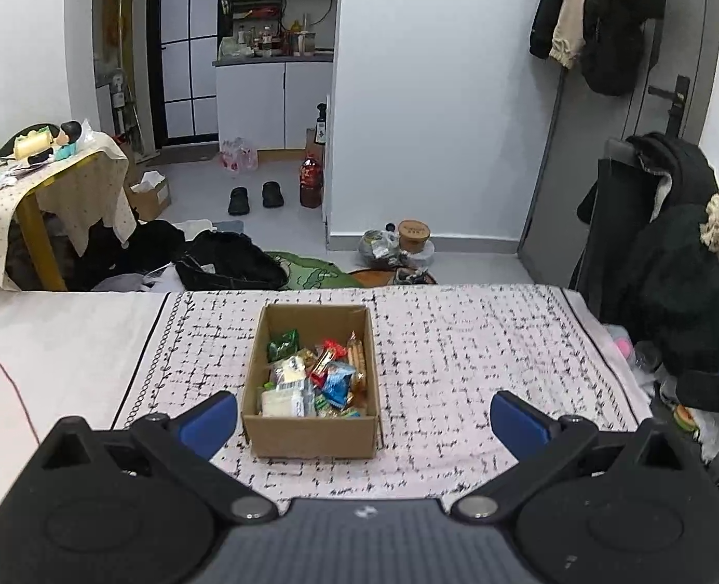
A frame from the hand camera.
From the lens, the patterned cloth at [473, 360] is about 60 centimeters away.
When the cardboard box at [312, 435] and the point at [486, 192] are compared by camera distance, the farther is the point at [486, 192].
The camera sees the point at [457, 394] at a depth of 55 centimeters.
The cardboard box at [312, 435] and the patterned cloth at [473, 360] are 31 centimeters apart.
